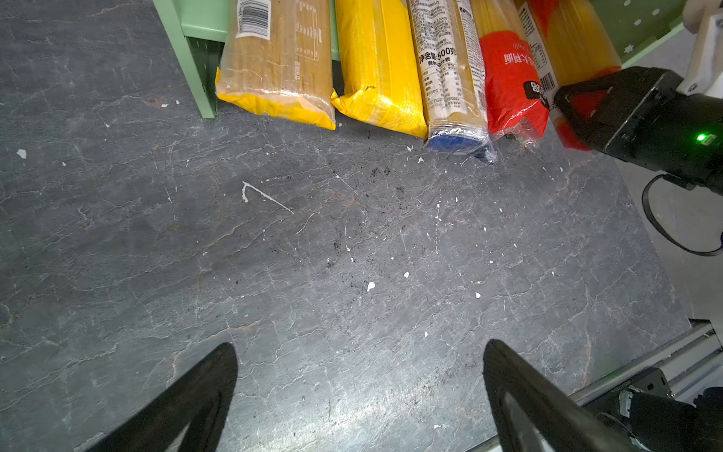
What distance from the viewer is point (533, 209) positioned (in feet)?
1.45

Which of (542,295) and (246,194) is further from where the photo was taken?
(542,295)

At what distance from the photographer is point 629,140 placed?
23.3cm

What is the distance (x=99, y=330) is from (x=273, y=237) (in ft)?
0.55

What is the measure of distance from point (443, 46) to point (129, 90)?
355mm

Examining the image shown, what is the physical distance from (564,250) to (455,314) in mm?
251

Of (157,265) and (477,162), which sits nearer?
(157,265)

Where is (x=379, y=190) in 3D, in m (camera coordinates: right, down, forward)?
(0.026, -0.032, 0.359)

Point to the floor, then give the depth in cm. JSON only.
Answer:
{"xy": [313, 234], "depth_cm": 31.3}

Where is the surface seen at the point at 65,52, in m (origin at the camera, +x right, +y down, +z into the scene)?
(-0.338, -0.171, 0.287)

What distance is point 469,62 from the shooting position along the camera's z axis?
244 millimetres

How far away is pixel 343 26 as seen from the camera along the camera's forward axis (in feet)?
0.73

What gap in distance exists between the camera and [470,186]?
412 millimetres

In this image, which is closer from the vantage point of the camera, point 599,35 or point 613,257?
point 599,35

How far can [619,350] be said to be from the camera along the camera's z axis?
0.41 metres

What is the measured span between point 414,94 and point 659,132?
0.21 meters

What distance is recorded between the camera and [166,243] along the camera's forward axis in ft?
0.87

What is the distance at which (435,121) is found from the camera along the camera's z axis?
218 millimetres
